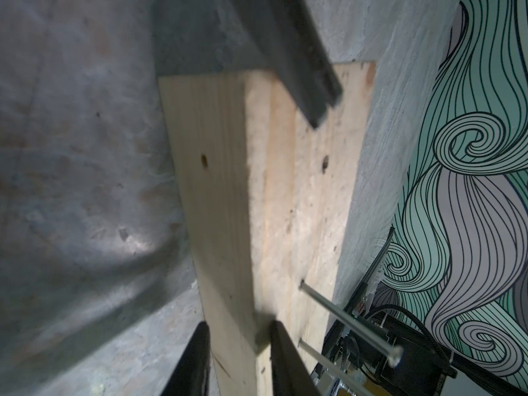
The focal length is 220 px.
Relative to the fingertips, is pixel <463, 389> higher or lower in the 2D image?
lower
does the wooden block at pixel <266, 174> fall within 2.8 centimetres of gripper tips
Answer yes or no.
no
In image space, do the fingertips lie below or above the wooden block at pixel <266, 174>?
below
